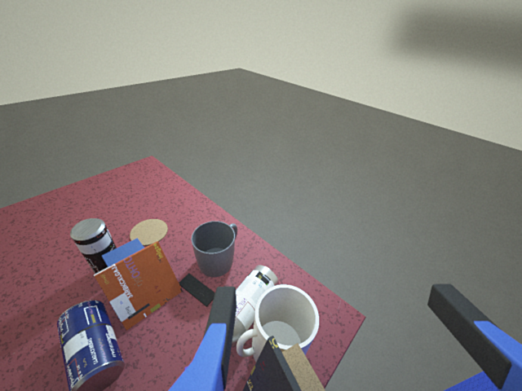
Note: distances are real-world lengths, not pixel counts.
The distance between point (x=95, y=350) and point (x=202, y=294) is 18.3 cm.
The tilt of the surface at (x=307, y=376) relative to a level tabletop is 0 degrees.
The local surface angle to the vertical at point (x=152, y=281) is 33 degrees.
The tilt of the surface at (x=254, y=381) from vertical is 10 degrees.
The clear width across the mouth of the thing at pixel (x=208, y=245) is 8.3 cm.
